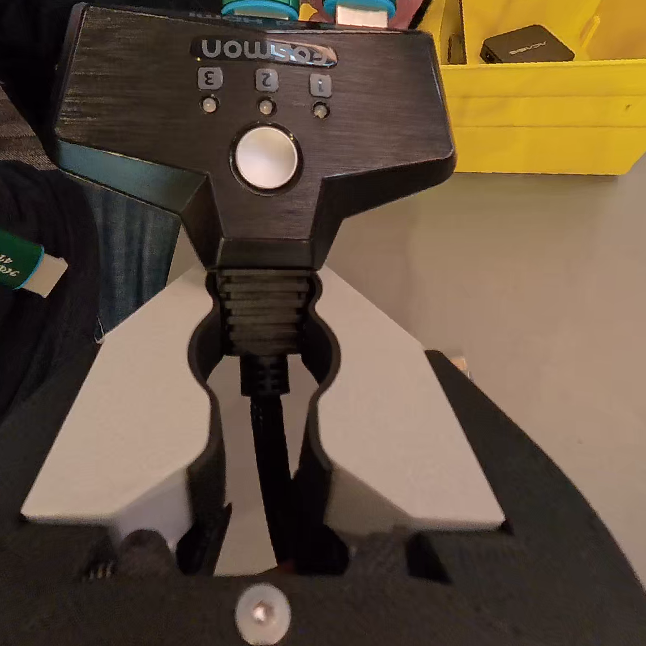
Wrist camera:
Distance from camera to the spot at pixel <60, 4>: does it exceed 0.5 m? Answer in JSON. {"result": false}
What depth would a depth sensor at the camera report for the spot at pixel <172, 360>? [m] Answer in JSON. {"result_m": 0.087}
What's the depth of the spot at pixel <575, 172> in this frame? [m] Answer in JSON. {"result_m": 0.380}
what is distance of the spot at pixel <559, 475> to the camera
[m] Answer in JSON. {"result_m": 0.077}
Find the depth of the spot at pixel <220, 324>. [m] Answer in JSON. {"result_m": 0.112}
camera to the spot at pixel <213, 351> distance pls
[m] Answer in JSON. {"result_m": 0.105}
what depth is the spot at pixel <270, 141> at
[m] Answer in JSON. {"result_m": 0.103}
